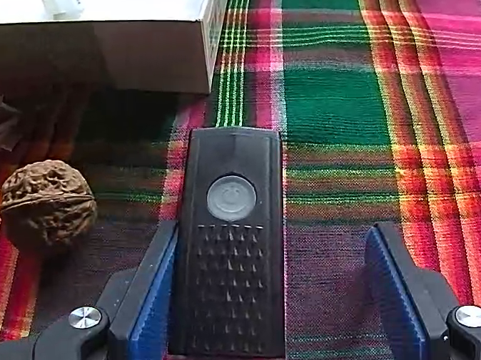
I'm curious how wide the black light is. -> Close to 26 millimeters.
